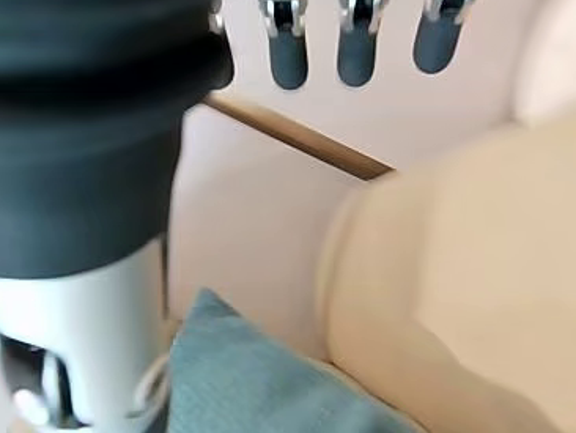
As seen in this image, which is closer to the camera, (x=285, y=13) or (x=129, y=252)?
(x=129, y=252)

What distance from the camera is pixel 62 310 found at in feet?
0.206

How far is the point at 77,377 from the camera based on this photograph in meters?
0.075

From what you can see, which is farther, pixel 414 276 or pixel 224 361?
pixel 414 276

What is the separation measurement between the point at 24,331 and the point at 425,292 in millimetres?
325

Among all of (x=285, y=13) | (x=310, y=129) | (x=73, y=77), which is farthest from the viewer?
(x=310, y=129)

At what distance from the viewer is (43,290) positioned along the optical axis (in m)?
0.060

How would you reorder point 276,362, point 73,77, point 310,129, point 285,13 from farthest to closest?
1. point 310,129
2. point 276,362
3. point 285,13
4. point 73,77

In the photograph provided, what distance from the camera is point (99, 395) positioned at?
0.082 m

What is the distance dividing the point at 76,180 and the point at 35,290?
0.058 ft

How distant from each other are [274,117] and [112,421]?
61.1 centimetres

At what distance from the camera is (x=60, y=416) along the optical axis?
0.081 m

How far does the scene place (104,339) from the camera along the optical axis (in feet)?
0.235

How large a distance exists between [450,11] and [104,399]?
0.150 m

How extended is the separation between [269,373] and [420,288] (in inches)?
5.36

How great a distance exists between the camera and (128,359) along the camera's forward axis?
0.080 m

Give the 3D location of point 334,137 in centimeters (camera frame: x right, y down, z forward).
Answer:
(6.4, -11.0, 68.5)

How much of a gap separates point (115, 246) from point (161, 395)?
4.6 centimetres

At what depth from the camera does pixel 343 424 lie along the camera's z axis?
0.240 meters

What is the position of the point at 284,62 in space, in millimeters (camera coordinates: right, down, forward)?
(-1, -56, 177)

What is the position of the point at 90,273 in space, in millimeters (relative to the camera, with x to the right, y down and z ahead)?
(-24, 7, 61)

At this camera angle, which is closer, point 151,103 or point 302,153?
point 151,103

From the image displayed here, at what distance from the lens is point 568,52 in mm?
675
